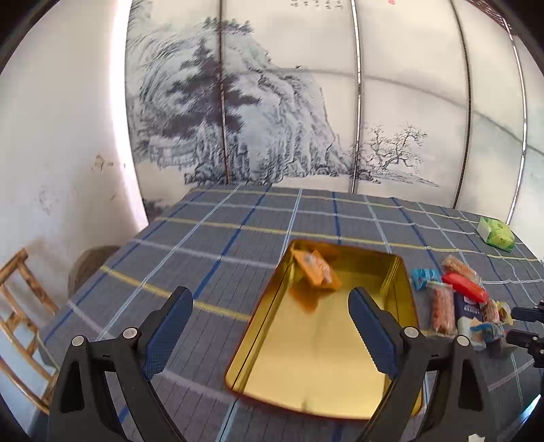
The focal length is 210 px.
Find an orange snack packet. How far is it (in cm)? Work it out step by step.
Location: (320, 273)
Edge pixels: (303, 251), (330, 288)
Size in the image = sqrt((330 - 303)**2 + (288 - 251)**2) = 46 px
Physical size ~ 6.6 cm
Distance from the camera = focal length * physical size / size in the image = 210 * 6.6 / 46 = 30.1 cm
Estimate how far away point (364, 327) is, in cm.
8.6
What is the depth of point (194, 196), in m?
0.635
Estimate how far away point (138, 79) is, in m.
0.592
